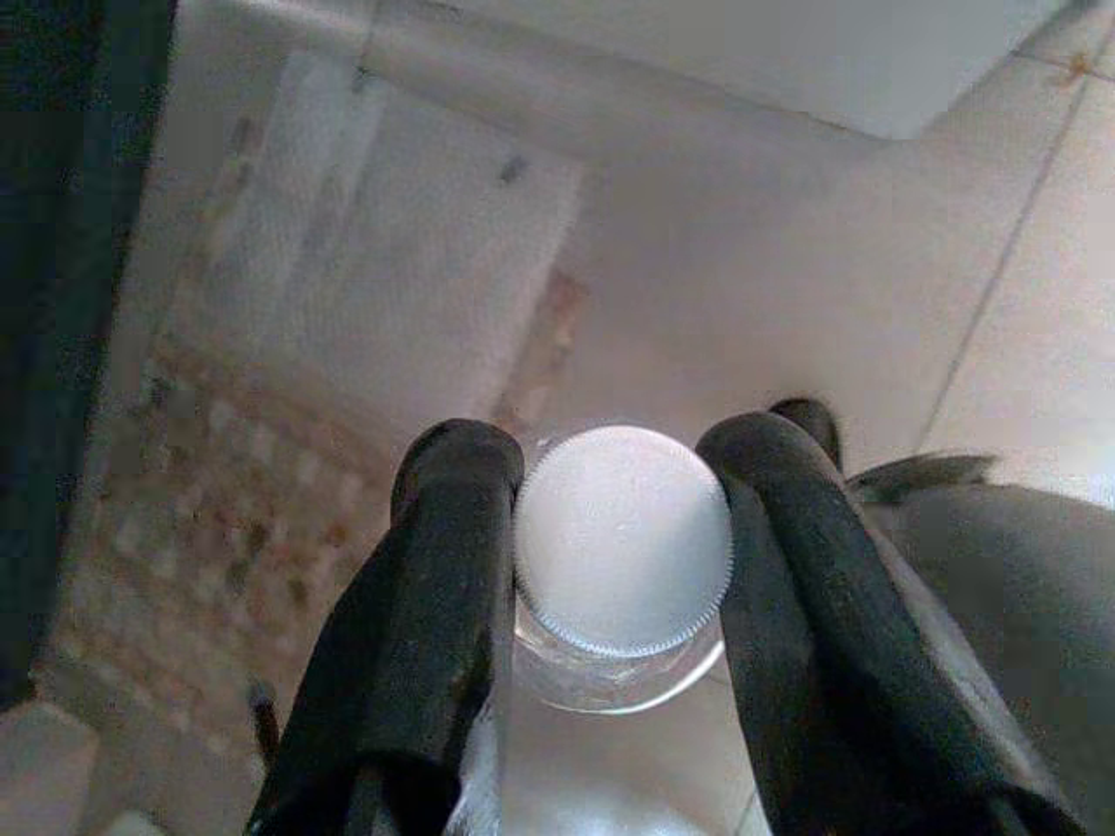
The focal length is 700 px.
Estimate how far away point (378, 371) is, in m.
0.695
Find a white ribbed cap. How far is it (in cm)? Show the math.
Pixel: (621, 512)
Edge pixels: (623, 427), (623, 657)
Apparent size = 657 − 427 = 230 px
True size ≈ 2.8 cm
Distance from the camera = focal length × true size / apparent size = 700 × 2.8 / 230 = 8.5 cm
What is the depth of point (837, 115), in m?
0.521
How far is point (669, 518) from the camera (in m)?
0.085
